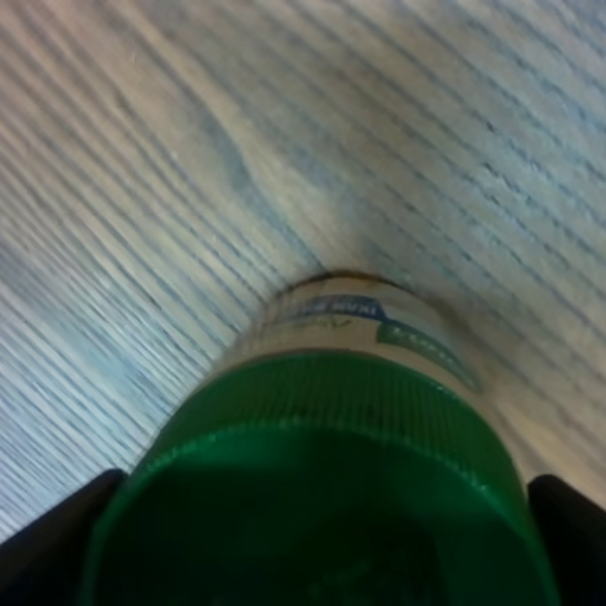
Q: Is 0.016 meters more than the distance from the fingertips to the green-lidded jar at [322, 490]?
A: nope
